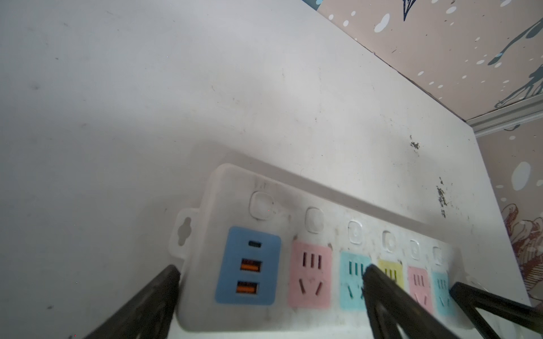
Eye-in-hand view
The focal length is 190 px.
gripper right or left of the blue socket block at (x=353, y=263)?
Left.
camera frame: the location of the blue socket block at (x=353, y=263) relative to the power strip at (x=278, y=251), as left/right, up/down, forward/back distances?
5.6 centimeters right; 2.1 centimeters down; 3.0 centimeters forward.
